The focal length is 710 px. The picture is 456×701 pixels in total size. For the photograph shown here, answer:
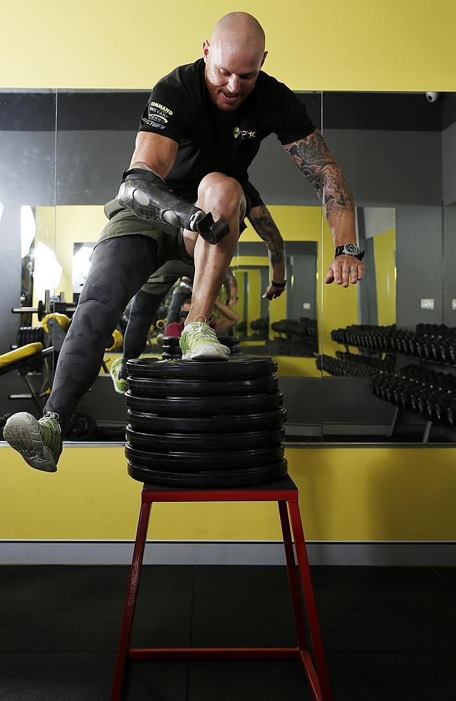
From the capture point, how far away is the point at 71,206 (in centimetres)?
278

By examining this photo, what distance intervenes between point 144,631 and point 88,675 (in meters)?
0.32

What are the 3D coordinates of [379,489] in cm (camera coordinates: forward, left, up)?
(291, -63, -57)

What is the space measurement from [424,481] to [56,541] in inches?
60.3

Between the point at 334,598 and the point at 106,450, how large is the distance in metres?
1.06

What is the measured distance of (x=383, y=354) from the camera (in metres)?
2.84

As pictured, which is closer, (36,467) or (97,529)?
(36,467)

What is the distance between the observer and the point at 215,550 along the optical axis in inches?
114

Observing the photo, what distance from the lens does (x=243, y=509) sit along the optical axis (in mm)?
2898

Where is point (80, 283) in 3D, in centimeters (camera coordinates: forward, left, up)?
(279, 58, 26)

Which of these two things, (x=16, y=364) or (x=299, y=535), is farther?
(x=16, y=364)

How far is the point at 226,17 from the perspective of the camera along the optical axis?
1853 mm

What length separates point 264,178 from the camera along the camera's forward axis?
9.25ft

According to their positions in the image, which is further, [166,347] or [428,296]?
[428,296]

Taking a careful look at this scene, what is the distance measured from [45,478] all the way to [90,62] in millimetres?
1683

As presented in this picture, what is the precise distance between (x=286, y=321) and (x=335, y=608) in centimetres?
108

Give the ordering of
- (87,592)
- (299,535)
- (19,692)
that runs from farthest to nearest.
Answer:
(87,592), (19,692), (299,535)

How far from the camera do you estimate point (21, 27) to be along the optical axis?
9.11ft

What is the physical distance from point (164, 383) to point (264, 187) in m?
1.38

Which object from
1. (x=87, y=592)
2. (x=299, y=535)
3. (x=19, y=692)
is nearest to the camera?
(x=299, y=535)

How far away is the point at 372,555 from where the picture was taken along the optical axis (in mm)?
2910

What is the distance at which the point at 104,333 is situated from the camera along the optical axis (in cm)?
181

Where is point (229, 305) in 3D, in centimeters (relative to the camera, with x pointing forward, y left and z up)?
(276, -1, 18)
